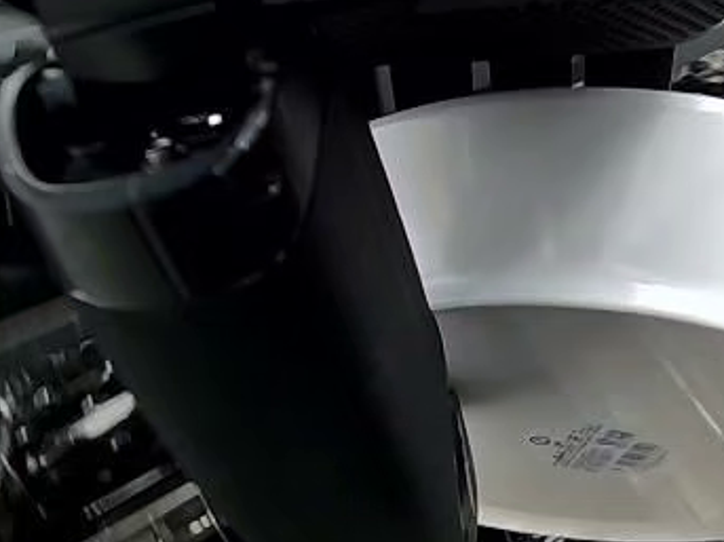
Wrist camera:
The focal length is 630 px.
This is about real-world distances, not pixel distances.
[request] What is the Euclidean distance between point (178,325) and point (554,201)?
[reply] 6.0 cm
[request] Tell me the distance between the camera and point (300,515).
[reply] 7.8 cm
[request] From where this photo was taken, how far away is point (389,209)?
[reply] 6.7 cm
[request] Point (554,201) is how far from the camera?
[reply] 9.4 cm
[request] Which one is farther, camera-wise: point (140,53) or point (674,138)?
[reply] point (674,138)
[request] Find the depth of point (178,325).
[reply] 5.8 cm
[request] I want to know how far point (138,60) is from the camera.
[reply] 5.7 cm
